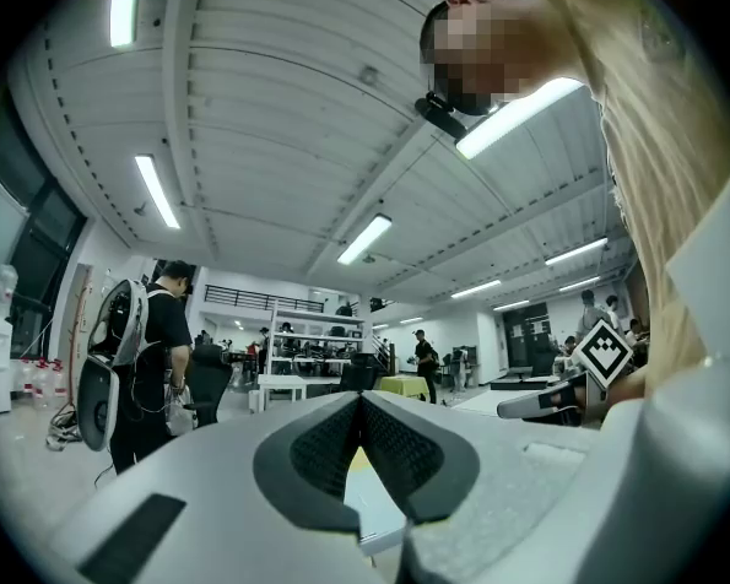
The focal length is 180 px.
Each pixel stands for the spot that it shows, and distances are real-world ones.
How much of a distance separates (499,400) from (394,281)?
3459 mm

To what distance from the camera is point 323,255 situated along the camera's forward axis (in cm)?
297.4

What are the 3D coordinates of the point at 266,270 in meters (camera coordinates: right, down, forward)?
(-2.054, -0.459, 3.601)

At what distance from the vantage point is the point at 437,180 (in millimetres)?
1837

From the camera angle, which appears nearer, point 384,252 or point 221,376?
point 221,376

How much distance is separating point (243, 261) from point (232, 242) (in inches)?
27.19

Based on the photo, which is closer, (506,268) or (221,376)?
(221,376)

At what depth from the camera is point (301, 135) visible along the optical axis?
1.334 metres

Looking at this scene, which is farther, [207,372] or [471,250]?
[471,250]

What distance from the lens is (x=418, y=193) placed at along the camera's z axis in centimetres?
201.9

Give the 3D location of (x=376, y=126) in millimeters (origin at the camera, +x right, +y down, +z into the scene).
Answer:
(101, -1431, 1303)

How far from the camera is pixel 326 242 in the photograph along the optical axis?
2.732m

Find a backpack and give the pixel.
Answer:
[119, 324]

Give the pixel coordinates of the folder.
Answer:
(369, 504)

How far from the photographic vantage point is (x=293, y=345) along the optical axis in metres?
3.119

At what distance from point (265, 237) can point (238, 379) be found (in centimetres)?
400.1

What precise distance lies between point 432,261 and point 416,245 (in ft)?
1.847

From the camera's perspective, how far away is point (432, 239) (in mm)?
2894

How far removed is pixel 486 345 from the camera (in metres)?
4.932
